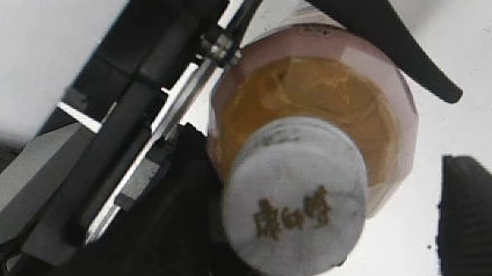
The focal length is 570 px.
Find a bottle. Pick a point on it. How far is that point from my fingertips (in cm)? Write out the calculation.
Where the fingertips would meet: pixel (325, 201), depth ~ 12.1 cm
Bottle: pixel (313, 121), depth ~ 13.0 cm
Ahead = object depth - fingertip depth = 13.0 - 12.1 = 0.9 cm
Right of the fingertips ~ -0.3 cm
Down from the fingertips ~ -1.7 cm
Straight-line distance = sqrt(ahead**2 + right**2 + down**2) = sqrt(0.9**2 + (-0.3)**2 + (-1.7)**2) = 1.9 cm
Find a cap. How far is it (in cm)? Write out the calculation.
Position in the image: (296, 191)
Opposite edges: (223, 197), (367, 197)
Size in the image = 367 - 223 = 144 px
Physical size ~ 3.0 cm
Depth = focal length * physical size / size in the image = 570 * 3.0 / 144 = 11.9 cm
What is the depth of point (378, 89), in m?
0.161
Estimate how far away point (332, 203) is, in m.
0.116
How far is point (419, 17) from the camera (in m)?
0.326
